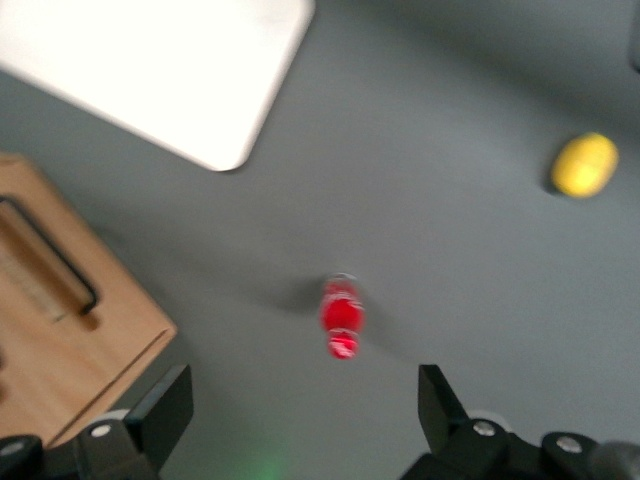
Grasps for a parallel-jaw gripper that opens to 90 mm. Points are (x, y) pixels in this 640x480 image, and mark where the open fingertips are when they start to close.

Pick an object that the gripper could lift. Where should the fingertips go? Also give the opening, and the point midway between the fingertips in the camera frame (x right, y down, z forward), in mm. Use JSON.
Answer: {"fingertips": [[315, 348], [366, 316]], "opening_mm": 69, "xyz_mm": [18, 105, 437]}

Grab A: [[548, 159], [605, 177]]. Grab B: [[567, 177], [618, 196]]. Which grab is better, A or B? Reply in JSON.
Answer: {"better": "A", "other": "finger_hits_object"}

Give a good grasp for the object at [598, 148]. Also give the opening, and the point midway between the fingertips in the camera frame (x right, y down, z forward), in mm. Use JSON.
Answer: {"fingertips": [[549, 156], [597, 190]], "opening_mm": 87, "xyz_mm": [348, -94, 533]}

